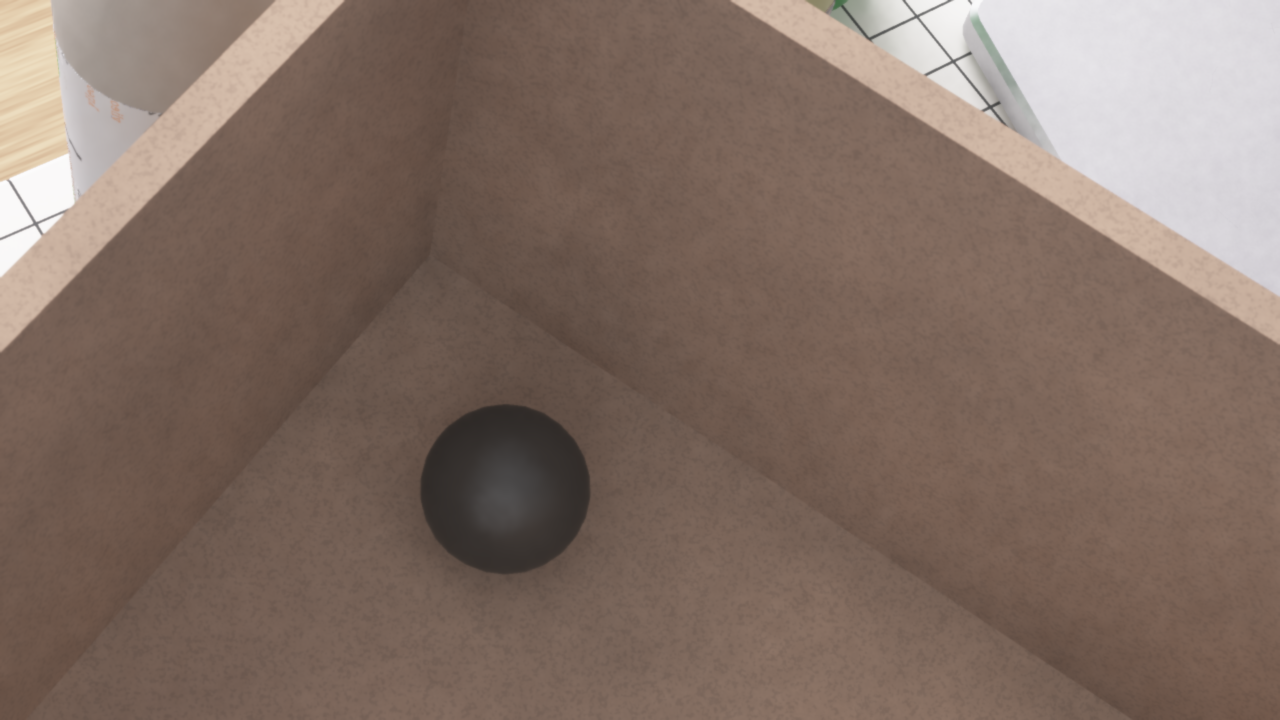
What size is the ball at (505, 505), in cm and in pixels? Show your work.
Physical size ≈ 4.2 cm
Endpoints: (505, 404), (505, 574)
Apparent size = 574 - 404 = 170 px
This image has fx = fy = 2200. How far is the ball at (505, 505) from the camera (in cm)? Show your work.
Distance = focal length × physical size / apparent size = 2200 × 4.2 / 170 = 54.4 cm
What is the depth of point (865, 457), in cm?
55.7
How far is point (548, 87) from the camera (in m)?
0.52
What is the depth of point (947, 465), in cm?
53.8
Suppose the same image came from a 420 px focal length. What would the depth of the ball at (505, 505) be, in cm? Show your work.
Distance = focal length × physical size / apparent size = 420 × 4.2 / 170 = 10.4 cm
